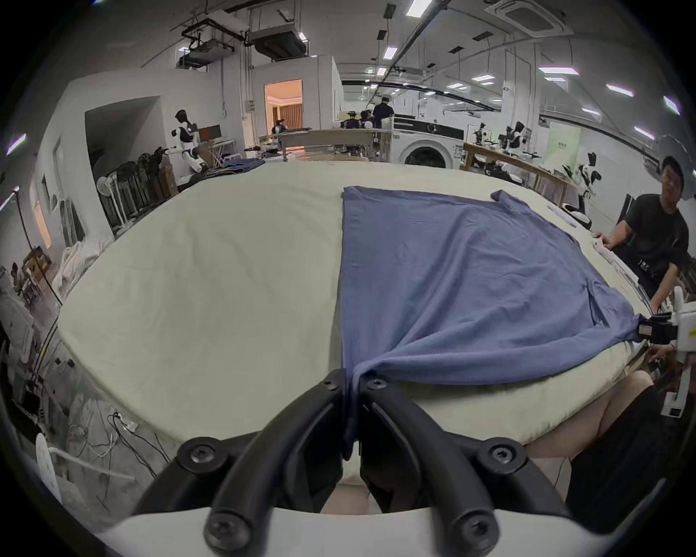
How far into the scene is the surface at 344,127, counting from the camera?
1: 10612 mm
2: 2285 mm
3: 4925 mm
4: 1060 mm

2

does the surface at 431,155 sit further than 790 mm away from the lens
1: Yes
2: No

1

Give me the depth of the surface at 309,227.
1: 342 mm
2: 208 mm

1

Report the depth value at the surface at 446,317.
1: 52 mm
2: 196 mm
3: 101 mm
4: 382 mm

2

